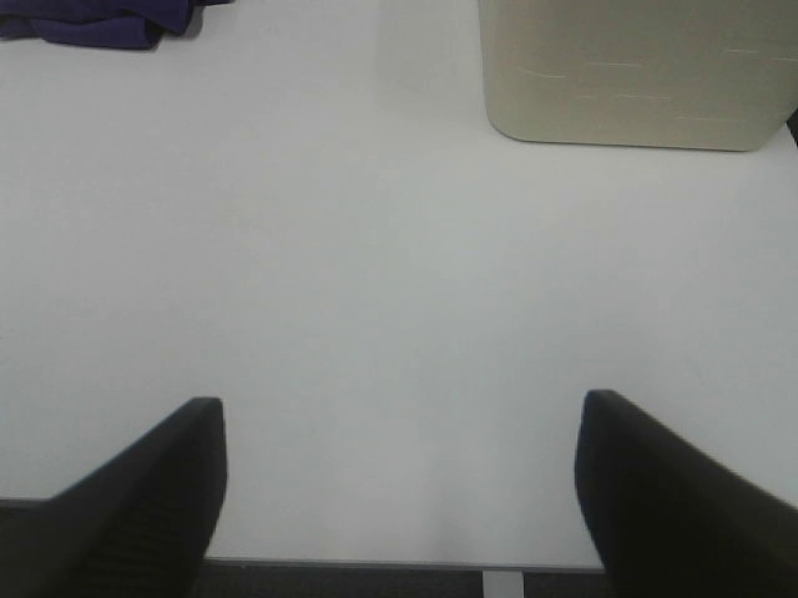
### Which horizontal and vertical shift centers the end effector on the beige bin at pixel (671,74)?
18.7 cm right, 5.0 cm up

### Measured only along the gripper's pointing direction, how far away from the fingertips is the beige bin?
Roughly 33.2 cm

